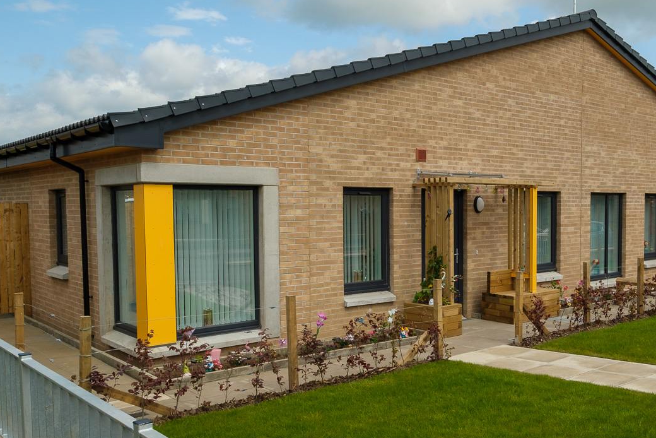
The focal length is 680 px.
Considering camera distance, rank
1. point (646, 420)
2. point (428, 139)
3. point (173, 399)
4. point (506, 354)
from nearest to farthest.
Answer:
point (646, 420) → point (173, 399) → point (506, 354) → point (428, 139)

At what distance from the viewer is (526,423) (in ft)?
20.2

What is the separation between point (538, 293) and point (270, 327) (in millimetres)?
5291

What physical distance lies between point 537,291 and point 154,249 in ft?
22.7

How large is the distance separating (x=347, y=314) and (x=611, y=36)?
8.88 meters

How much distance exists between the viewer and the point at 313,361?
8889 millimetres

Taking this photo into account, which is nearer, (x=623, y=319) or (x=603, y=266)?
(x=623, y=319)

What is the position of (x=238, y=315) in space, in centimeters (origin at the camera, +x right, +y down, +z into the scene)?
(-117, 131, 938)

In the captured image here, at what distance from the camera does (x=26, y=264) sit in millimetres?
13379

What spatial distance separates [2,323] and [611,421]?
35.3ft

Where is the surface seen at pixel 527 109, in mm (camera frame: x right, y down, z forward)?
(3841, -2116, 12721)

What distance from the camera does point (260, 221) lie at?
369 inches

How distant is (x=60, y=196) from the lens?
1225 centimetres

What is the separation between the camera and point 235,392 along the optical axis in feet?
26.0

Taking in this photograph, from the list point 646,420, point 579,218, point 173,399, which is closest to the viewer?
point 646,420

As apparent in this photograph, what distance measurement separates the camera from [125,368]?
341 inches

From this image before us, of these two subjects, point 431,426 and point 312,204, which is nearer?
point 431,426

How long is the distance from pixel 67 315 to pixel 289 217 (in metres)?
4.26

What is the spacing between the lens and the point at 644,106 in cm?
1535

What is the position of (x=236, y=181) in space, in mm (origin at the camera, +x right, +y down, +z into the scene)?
(-1145, -477, 9020)

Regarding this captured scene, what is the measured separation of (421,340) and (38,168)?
24.8 ft

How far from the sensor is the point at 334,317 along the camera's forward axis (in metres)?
10.0

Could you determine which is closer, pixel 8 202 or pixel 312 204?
pixel 312 204
